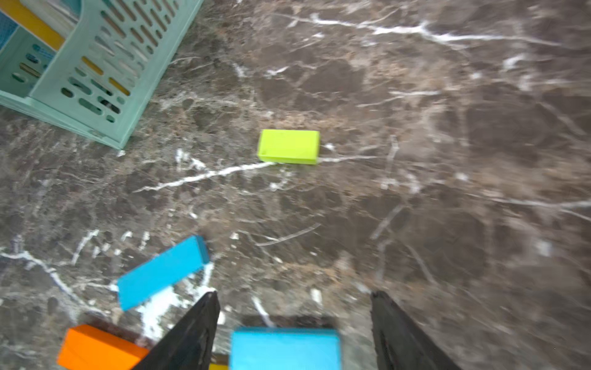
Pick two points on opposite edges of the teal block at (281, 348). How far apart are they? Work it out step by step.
Actual size ≈ 9.1 cm
Endpoints: (230, 348), (340, 348)
Size in the image = 340 − 230 = 110 px
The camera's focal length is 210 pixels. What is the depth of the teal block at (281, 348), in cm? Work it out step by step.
Distance from the camera = focal length × actual size / size in the image = 210 × 9.1 / 110 = 17.4 cm
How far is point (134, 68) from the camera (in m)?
0.254
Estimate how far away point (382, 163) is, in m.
0.207
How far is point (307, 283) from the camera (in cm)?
19.0
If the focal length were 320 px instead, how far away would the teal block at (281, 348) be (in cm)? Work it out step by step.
Distance from the camera = focal length × actual size / size in the image = 320 × 9.1 / 110 = 26.5 cm
